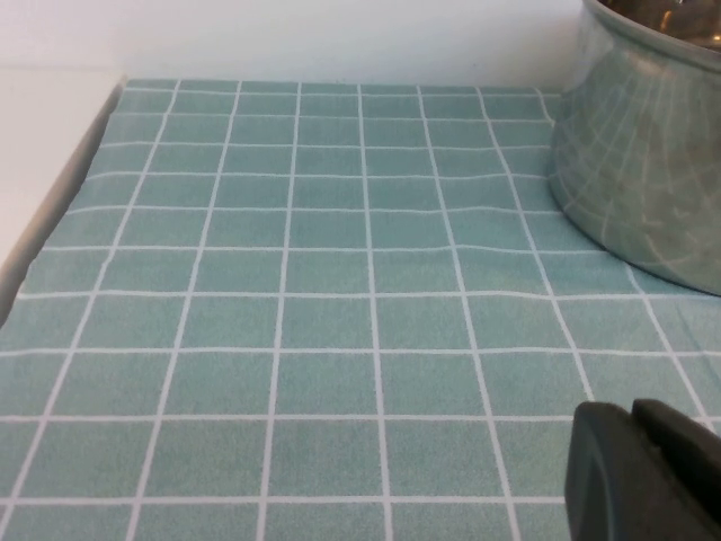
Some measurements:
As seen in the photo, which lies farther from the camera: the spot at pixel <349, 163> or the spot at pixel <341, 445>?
The spot at pixel <349, 163> is the farther one.

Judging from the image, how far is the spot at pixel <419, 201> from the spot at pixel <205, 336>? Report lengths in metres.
Just about 0.177 meters.

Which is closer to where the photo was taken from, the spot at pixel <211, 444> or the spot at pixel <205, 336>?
The spot at pixel <211, 444> is closer.

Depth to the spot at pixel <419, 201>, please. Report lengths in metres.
About 0.449 meters from the camera.

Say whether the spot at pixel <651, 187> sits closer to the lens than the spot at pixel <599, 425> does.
No.

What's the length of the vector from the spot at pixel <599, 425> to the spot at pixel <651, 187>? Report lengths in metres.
About 0.294 meters.

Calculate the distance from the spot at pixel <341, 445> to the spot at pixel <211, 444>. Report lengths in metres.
Straight line: 0.056 meters.

